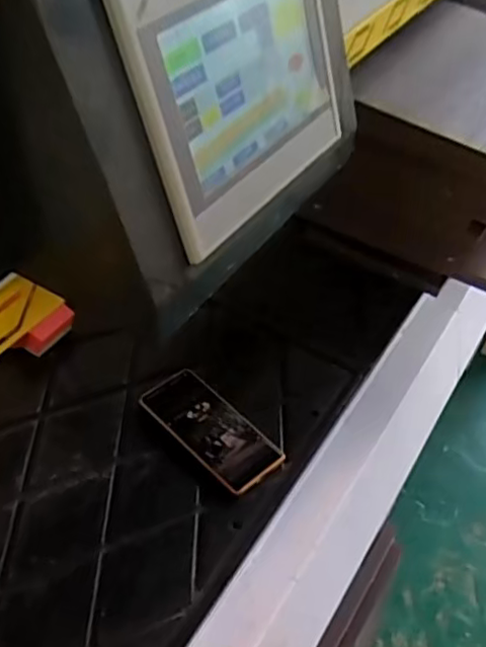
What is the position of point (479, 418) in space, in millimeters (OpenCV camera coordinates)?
(691, 284, 1887)

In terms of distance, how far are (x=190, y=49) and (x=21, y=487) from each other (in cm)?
44.5

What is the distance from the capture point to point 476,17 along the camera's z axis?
45.72 inches

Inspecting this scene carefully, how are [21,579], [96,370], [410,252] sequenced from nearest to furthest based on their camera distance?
[21,579] < [96,370] < [410,252]

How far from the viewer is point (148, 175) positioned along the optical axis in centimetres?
36.8

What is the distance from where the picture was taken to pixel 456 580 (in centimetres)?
151.7

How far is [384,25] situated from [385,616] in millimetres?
1164

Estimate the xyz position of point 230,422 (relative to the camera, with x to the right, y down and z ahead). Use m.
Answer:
(-0.014, 0.111, 0.706)

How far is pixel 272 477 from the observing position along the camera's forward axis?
67.5cm

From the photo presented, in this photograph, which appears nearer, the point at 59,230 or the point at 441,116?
the point at 59,230

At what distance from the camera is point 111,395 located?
2.370ft

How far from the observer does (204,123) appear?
40.1 cm

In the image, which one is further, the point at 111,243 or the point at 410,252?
the point at 410,252

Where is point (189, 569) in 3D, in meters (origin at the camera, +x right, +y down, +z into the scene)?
(-0.051, 0.234, 0.586)

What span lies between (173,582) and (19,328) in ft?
0.913

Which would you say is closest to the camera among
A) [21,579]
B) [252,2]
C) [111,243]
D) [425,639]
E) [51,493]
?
[111,243]

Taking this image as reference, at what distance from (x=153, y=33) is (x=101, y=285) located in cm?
13.4

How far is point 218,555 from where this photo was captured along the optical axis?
60.1cm

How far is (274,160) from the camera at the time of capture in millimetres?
461

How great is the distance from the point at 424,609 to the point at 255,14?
1390 millimetres

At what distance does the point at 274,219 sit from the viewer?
19.30 inches

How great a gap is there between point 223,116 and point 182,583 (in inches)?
15.78

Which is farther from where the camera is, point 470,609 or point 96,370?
point 470,609
